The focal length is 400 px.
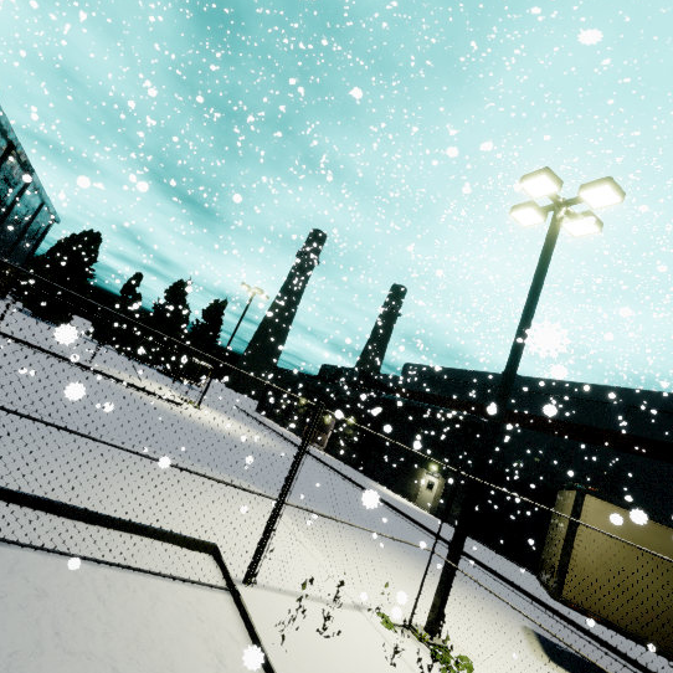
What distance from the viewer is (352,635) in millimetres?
6263

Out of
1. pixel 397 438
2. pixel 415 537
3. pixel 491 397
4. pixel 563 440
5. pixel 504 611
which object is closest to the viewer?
pixel 504 611

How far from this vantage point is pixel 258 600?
594 centimetres

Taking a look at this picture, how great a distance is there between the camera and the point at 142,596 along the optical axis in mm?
4997

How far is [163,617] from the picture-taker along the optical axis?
15.8 ft

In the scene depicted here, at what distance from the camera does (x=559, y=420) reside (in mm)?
25261

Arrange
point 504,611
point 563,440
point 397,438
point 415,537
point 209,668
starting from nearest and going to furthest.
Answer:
1. point 209,668
2. point 504,611
3. point 415,537
4. point 563,440
5. point 397,438

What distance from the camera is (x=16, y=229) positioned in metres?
52.3

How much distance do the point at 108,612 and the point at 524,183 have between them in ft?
36.1

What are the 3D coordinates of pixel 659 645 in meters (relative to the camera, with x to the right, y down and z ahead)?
(7.05, 6.73, 9.53)

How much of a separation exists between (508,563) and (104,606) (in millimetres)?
22407

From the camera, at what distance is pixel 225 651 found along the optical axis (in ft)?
15.6

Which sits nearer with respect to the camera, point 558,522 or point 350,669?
point 350,669

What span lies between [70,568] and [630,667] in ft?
53.0

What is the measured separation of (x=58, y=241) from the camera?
224 ft

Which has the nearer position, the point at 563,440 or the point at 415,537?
the point at 415,537

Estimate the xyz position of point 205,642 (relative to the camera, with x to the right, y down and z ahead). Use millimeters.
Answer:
(-1538, 3545, 4752)

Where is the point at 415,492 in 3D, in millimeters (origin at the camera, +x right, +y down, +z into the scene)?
(5944, 11883, 31636)

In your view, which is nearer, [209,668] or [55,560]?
[209,668]

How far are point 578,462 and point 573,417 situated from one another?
2.60 metres

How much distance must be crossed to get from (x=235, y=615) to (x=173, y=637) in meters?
1.18

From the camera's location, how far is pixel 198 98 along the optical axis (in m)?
9.74

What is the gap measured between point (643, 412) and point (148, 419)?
81.2 feet
